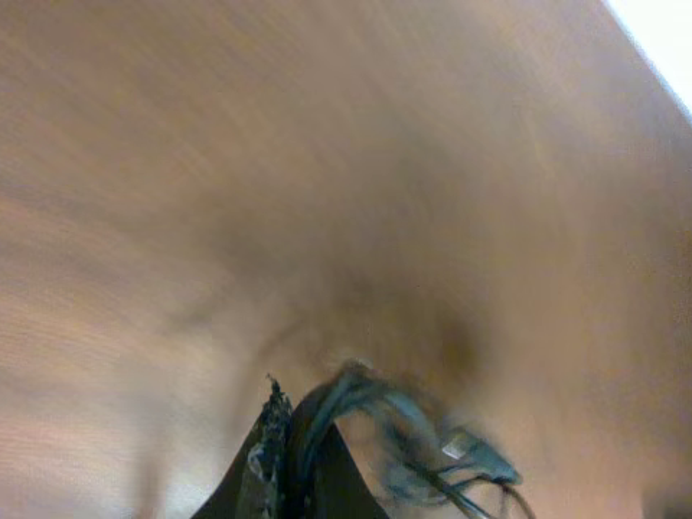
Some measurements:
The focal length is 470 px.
Question: For my depth test, please say which of the spot at pixel x=247, y=85 and the spot at pixel x=443, y=98 is the farther object.
Answer: the spot at pixel x=443, y=98

Question: The spot at pixel x=691, y=428 is it farther from camera than the spot at pixel x=167, y=306?
Answer: yes

Question: At what distance from the camera does the spot at pixel x=189, y=385 appear in mm?
Answer: 228 mm

Question: Is it the case that the spot at pixel x=626, y=240 is closer to the camera than the spot at pixel x=71, y=238?
Answer: no

Question: How much distance lies between the spot at pixel x=189, y=385 and the spot at pixel x=247, y=85, point to point in mm?
Answer: 158 mm

